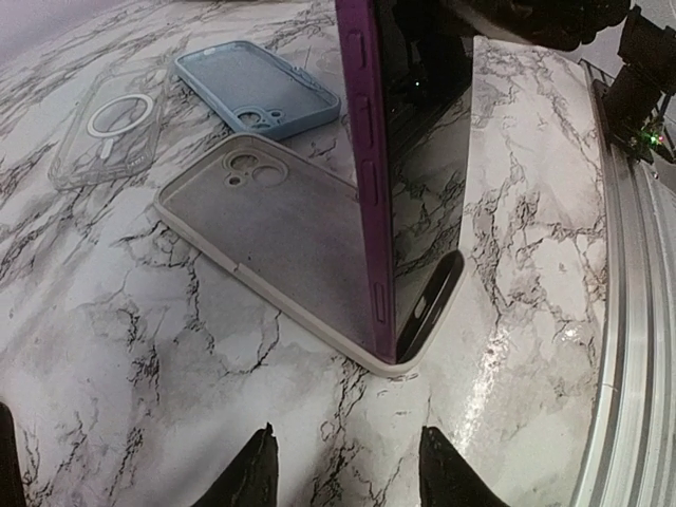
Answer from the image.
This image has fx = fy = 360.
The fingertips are 34 millimetres off the table.
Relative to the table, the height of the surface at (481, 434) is 0 millimetres.
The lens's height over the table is 140 millimetres.
